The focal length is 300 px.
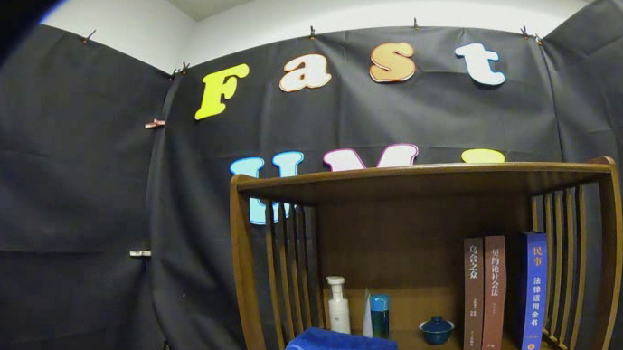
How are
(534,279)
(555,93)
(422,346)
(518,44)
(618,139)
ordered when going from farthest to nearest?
(518,44) → (555,93) → (618,139) → (422,346) → (534,279)

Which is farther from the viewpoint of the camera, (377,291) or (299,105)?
(299,105)

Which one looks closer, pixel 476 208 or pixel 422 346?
pixel 422 346

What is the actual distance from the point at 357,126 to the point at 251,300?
83.4cm

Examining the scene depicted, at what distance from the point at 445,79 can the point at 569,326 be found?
1.040 metres

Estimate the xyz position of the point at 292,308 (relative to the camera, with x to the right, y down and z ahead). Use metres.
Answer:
(-0.049, 0.304, 0.543)

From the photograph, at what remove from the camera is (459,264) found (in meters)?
0.597

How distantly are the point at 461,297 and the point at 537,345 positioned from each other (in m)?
0.243

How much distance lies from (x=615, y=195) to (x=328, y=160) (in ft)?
2.952

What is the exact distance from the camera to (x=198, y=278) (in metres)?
1.143

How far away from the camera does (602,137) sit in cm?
67.3

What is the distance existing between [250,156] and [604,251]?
1159 millimetres

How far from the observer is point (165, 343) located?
1083mm

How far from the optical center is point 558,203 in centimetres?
41.6

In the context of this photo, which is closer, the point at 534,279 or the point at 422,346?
the point at 534,279

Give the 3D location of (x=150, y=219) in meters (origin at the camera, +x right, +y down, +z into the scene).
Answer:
(-0.765, 0.180, 1.236)

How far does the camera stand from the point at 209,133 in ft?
4.246

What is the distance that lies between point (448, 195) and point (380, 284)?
0.974 ft

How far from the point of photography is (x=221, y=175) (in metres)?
1.213

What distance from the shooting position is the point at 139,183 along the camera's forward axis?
125.4 centimetres

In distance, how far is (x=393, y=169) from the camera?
364mm

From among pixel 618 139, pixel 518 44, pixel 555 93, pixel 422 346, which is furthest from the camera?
pixel 518 44

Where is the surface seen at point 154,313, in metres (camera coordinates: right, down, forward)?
(-0.784, 0.653, 1.105)
